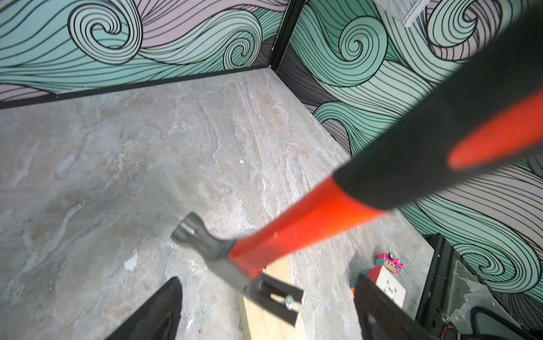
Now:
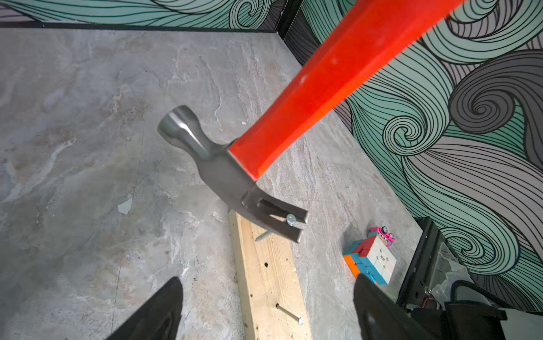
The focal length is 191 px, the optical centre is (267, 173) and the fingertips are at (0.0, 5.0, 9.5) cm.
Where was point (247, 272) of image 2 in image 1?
[250, 323]
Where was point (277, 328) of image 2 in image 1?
out of view
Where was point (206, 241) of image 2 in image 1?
[210, 289]
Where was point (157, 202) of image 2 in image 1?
[161, 254]
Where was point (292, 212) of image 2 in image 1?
[290, 292]
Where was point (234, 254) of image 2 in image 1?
[238, 301]
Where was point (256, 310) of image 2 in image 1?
out of view
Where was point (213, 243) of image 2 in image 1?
[217, 290]
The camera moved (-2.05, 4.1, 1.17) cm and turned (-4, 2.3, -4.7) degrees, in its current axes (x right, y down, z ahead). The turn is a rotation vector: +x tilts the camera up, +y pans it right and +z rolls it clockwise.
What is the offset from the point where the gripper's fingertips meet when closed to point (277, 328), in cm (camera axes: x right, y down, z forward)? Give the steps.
In image 1: out of view, so can't triangulate
Depth by eye ≈ 23.6 cm
Right of the camera ≈ 1.2 cm
Down from the camera ≈ 18.0 cm
Offset = (right, down, depth) - fingertips = (1.2, 18.0, 23.6) - (0.0, 5.0, 9.5) = (1.2, 13.0, 14.1) cm
Between the fingers? no
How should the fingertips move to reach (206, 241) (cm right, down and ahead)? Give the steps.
In image 1: (210, 289)
Lens distortion: small, but non-square pixels can throw off triangulation
Depth by eye ≈ 27.8 cm
Right of the camera ≈ -8.9 cm
Down from the camera ≈ 9.3 cm
Offset = (right, down, depth) - fingertips = (-8.9, 9.3, 27.8) - (0.0, 5.0, 9.5) = (-8.9, 4.3, 18.3) cm
Between the fingers? no
